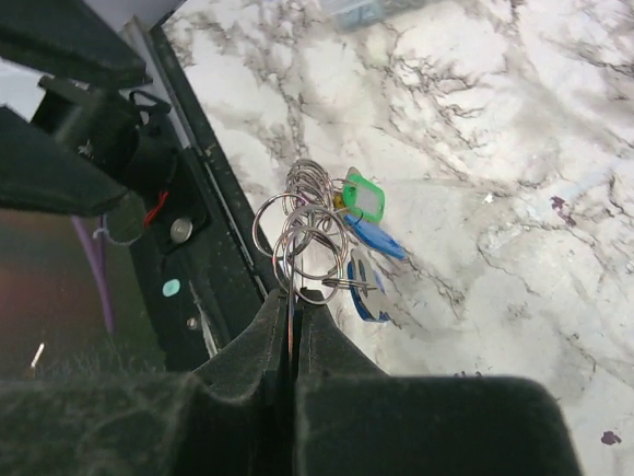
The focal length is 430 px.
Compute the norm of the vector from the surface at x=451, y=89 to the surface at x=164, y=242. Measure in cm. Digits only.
32.6

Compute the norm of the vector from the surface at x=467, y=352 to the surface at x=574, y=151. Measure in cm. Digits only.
16.2

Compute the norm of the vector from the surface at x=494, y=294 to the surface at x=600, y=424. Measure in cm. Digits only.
9.8

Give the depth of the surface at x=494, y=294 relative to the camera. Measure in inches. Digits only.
11.9

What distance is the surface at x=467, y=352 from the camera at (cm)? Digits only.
30.0

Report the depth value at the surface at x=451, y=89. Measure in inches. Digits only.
14.2

